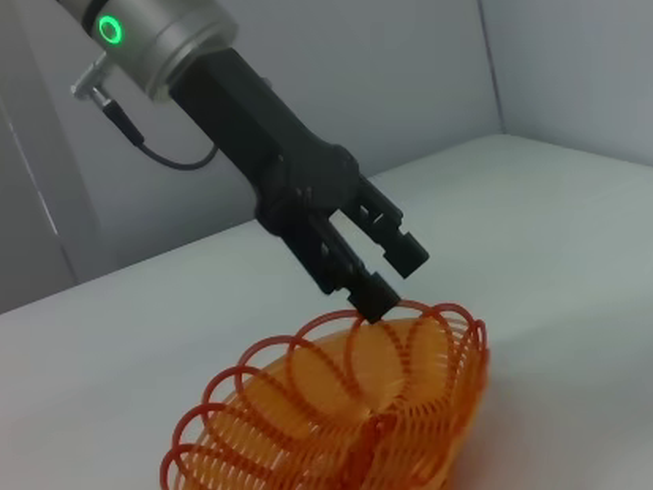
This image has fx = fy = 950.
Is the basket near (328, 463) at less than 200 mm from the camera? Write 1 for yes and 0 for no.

0

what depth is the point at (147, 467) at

506 mm

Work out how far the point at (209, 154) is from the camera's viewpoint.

873 mm

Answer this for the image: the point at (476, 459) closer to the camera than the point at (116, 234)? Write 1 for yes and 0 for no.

1

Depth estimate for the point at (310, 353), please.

482 mm

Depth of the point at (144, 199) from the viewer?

879 mm

